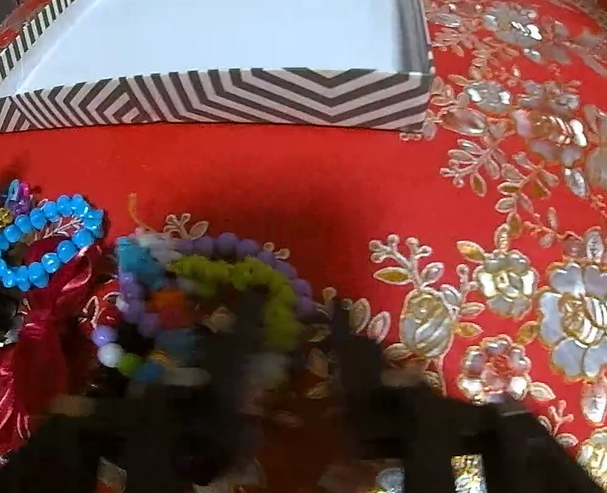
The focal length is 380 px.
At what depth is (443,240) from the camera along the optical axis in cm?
14.3

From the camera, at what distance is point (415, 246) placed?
144 mm

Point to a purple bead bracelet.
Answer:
[216,248]

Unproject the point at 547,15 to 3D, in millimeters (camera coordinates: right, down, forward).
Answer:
(202, -179, 210)

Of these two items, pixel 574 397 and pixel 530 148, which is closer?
pixel 574 397

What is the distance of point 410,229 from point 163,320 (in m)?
0.101

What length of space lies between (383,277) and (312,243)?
3.1cm

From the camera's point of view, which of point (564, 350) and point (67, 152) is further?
point (67, 152)

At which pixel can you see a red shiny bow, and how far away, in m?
(21, 372), 0.106 m

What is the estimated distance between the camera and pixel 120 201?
0.555ft

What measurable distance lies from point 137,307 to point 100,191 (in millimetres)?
82

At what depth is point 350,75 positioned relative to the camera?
0.460 ft

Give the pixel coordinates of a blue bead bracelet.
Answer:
(39, 244)

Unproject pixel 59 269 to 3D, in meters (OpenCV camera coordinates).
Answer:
(-0.105, 0.012, 0.137)

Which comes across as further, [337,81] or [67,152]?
[67,152]

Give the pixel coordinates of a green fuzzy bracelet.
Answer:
[266,281]

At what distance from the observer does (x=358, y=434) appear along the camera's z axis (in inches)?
2.72

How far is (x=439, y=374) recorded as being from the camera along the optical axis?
0.121 meters

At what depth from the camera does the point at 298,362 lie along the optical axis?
5.08 inches

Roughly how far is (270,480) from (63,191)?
0.179 meters

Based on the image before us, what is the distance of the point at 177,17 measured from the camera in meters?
0.241
